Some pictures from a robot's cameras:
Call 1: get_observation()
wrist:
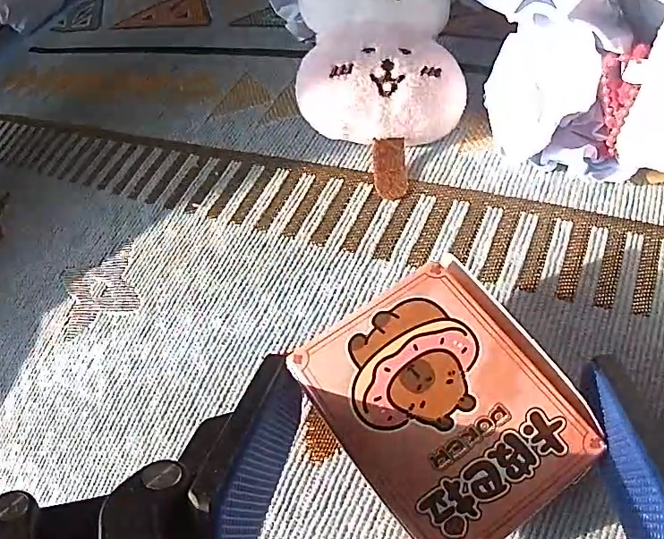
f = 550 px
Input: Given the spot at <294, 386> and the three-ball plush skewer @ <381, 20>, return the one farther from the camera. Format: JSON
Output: {"result": "three-ball plush skewer @ <381, 20>"}
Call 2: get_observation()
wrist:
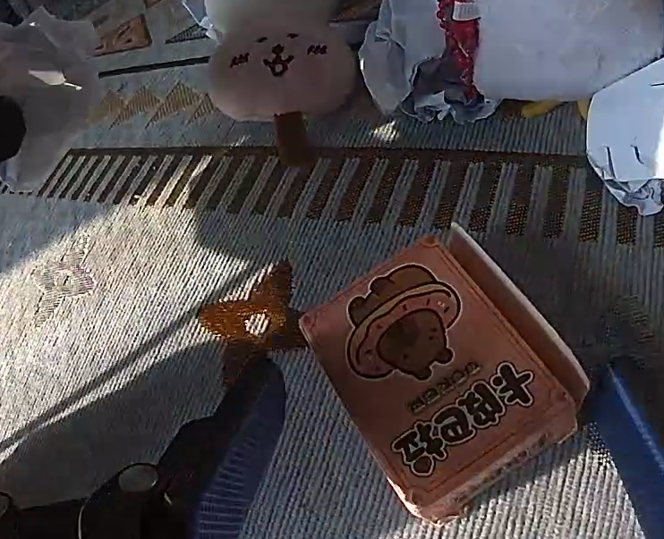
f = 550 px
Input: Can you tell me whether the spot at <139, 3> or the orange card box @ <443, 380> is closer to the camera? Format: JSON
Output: {"result": "orange card box @ <443, 380>"}
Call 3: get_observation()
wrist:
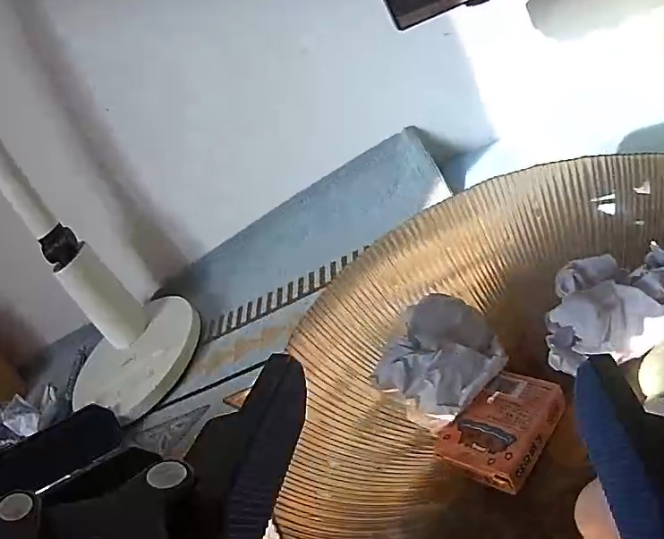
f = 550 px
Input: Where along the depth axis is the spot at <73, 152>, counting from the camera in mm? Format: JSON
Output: {"result_mm": 489}
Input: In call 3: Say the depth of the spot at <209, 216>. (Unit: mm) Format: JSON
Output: {"result_mm": 534}
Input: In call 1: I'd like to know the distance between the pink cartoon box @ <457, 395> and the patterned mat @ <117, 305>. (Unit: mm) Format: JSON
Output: {"result_mm": 124}
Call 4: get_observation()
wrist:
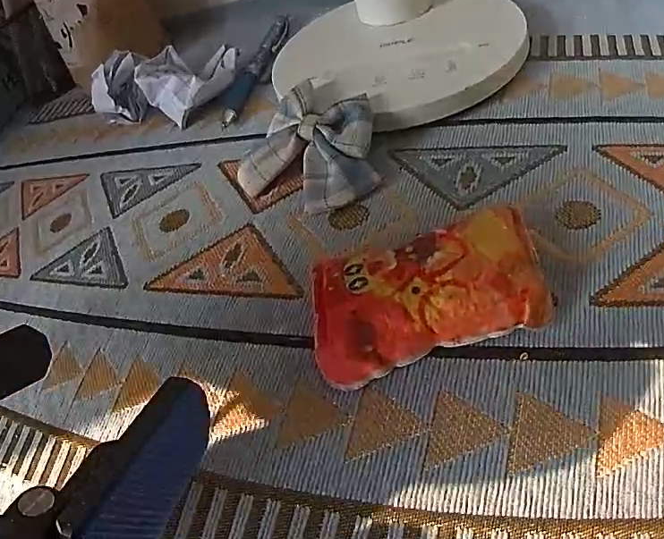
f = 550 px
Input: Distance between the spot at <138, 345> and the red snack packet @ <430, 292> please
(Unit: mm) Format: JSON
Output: {"result_mm": 136}
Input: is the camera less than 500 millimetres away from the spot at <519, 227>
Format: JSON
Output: {"result": true}
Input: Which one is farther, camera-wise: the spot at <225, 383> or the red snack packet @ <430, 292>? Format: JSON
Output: {"result": "spot at <225, 383>"}
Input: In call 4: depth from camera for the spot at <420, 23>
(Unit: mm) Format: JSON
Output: {"result_mm": 311}
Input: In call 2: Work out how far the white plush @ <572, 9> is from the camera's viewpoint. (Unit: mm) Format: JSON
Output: {"result_mm": 105}
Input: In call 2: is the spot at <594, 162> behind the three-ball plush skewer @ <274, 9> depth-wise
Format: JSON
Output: {"result": false}
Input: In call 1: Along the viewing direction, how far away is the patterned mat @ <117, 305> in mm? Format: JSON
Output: {"result_mm": 178}
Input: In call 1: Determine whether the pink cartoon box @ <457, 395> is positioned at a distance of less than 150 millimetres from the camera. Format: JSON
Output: {"result": true}
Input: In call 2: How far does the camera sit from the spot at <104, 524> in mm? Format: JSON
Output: {"result_mm": 70}
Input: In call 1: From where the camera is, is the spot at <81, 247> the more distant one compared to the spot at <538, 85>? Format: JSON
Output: {"result": true}
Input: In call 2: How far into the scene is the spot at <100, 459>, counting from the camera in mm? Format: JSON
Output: {"result_mm": 156}
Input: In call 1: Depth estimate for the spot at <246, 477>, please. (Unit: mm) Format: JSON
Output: {"result_mm": 86}
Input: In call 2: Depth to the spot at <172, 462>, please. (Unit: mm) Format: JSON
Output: {"result_mm": 86}
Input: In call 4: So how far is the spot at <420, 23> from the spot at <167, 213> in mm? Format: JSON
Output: {"result_mm": 188}
